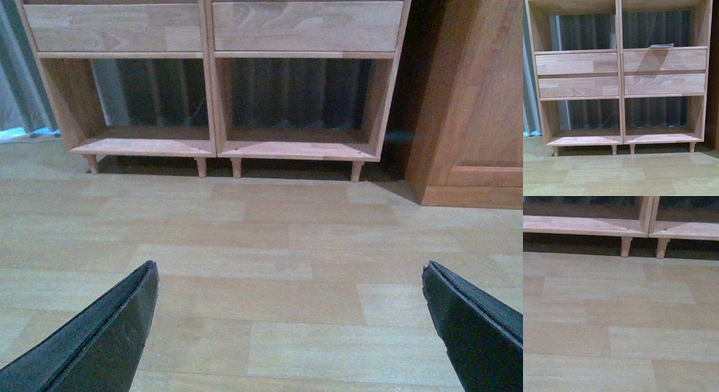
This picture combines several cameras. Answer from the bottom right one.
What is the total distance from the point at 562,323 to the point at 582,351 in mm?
120

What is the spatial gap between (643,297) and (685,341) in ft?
0.705

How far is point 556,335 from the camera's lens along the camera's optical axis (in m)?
0.875

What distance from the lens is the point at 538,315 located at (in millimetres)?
931

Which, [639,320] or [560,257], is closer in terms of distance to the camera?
[639,320]

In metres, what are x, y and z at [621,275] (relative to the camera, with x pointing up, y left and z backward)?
(0.064, 0.000, -1.175)

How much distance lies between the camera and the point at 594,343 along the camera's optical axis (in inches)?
34.25

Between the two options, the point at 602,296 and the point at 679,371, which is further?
the point at 602,296

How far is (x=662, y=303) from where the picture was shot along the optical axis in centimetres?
106.2

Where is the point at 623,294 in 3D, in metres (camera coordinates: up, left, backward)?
(0.001, -0.005, -1.080)

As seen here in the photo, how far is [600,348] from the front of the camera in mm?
859

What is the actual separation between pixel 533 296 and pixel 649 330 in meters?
0.369

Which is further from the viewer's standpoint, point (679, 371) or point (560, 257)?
point (560, 257)

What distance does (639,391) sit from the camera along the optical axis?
2.509 ft

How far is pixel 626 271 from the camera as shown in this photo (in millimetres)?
1208

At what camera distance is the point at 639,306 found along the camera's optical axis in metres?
1.034

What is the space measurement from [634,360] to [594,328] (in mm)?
149

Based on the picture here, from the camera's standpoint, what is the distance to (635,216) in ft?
4.701

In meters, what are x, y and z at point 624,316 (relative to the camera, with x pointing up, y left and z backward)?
(-0.066, -0.006, -0.978)

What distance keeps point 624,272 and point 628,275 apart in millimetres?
19

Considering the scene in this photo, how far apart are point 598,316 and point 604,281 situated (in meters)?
0.196
